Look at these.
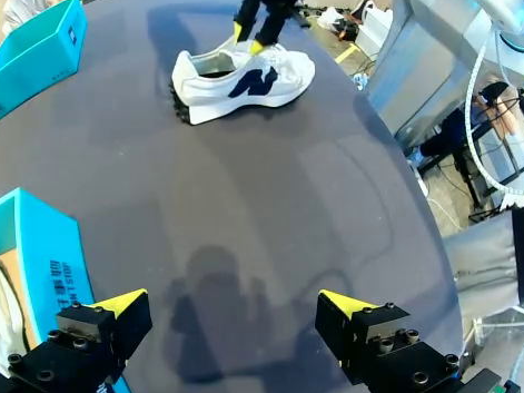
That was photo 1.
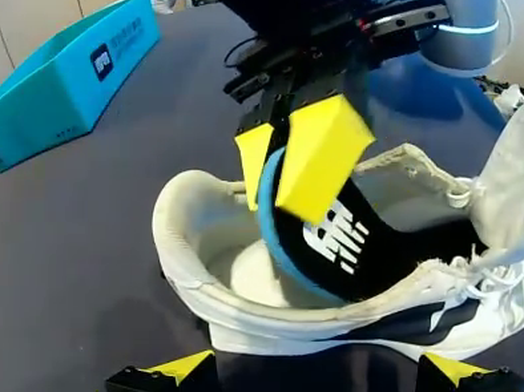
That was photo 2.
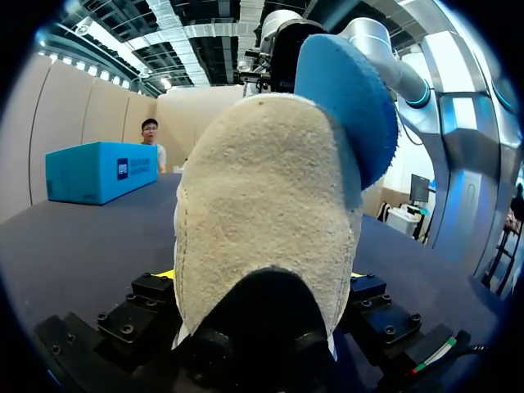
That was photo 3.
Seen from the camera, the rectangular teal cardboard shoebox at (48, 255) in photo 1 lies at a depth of 7 inches.
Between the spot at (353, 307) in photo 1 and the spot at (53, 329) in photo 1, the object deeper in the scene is the spot at (53, 329) in photo 1.
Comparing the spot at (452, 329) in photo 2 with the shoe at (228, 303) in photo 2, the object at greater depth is the spot at (452, 329) in photo 2.
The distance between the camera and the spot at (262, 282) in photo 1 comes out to 12 inches.
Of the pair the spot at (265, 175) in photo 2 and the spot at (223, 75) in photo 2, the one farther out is the spot at (223, 75) in photo 2.
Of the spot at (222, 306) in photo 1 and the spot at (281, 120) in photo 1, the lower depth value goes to the spot at (222, 306) in photo 1.
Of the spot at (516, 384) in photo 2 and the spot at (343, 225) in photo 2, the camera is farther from the spot at (343, 225) in photo 2.
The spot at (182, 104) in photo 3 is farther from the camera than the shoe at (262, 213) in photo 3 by 80 inches.
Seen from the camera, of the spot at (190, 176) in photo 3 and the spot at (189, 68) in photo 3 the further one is the spot at (189, 68) in photo 3.
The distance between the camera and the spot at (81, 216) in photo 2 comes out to 11 inches.
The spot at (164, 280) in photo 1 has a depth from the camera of 11 inches.
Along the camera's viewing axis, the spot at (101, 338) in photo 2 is 8 inches out.
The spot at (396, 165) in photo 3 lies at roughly 93 inches from the camera.
